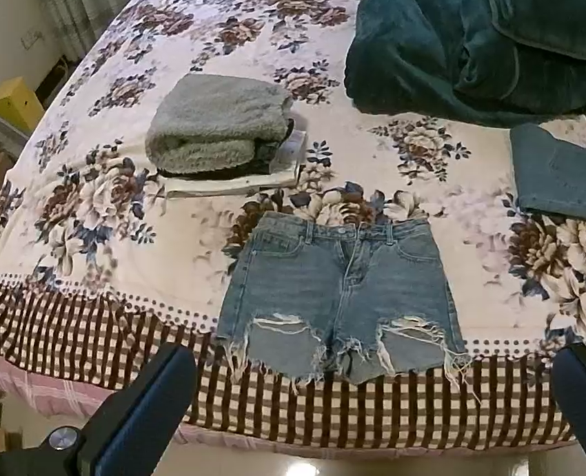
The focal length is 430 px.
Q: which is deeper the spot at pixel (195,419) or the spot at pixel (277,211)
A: spot at pixel (277,211)
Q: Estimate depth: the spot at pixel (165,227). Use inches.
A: 36.2
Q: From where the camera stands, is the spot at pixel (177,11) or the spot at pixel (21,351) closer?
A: spot at pixel (21,351)
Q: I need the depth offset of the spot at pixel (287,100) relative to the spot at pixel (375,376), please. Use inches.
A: 7.5
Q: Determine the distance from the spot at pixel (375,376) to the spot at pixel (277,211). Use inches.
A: 16.0
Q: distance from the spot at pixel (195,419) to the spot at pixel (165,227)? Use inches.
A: 16.5
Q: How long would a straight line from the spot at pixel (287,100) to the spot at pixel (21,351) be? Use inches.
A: 32.6
